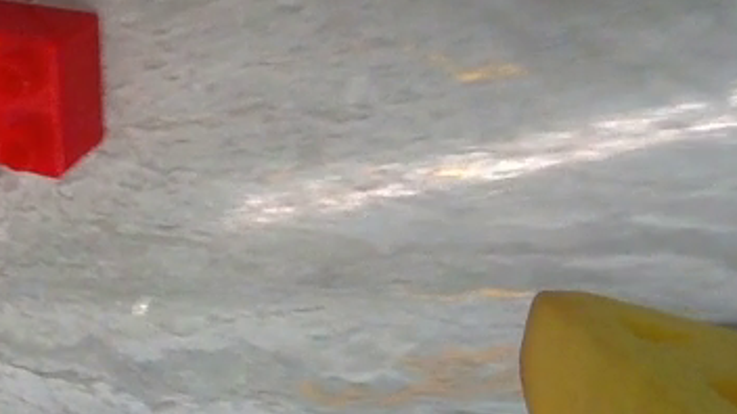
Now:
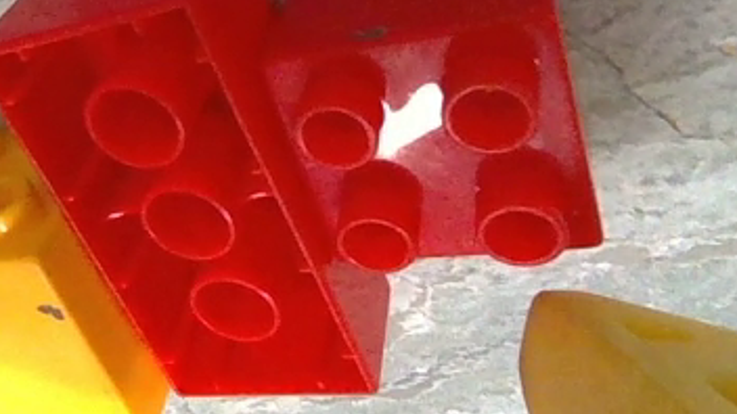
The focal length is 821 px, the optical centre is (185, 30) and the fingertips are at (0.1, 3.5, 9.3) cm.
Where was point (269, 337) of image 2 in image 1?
out of view
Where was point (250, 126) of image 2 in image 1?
out of view
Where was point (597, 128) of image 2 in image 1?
[106, 142]
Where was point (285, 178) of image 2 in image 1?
out of view
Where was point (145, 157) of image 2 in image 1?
out of view
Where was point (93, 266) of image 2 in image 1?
out of view
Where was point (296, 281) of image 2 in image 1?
out of view
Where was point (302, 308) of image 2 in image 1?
out of view
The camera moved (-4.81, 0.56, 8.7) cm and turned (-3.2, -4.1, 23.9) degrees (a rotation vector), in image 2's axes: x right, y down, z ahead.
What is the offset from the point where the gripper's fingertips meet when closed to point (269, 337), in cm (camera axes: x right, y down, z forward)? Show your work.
Same point in image 1: out of view, so can't triangulate
Estimated depth ≈ 11.3 cm
Right of the camera = (x − centre x) × depth / focal length = (269 − 185) × 11.3 / 821 = 1.2 cm
Down from the camera = (y − centre y) × depth / focal length = (337 − 30) × 11.3 / 821 = 4.2 cm
From the fingertips = (right, down, depth) − fingertips = (1.2, 4.2, 11.3) − (0.1, 3.5, 9.3) = (1.1, 0.7, 2.0) cm
Would closing now pinch that exact spot? maybe
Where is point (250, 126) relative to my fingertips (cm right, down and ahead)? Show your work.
Same point in image 1: out of view, so can't triangulate
Estimated depth ≈ 9.0 cm
Right of the camera = (x − centre x) × depth / focal length = (250 − 185) × 9.0 / 821 = 0.7 cm
Down from the camera = (y − centre y) × depth / focal length = (126 − 30) × 9.0 / 821 = 1.1 cm
From the fingertips = (right, down, depth) − fingertips = (0.7, 1.1, 9.0) − (0.1, 3.5, 9.3) = (0.6, -2.4, -0.3) cm
Would closing now pinch that exact spot? no
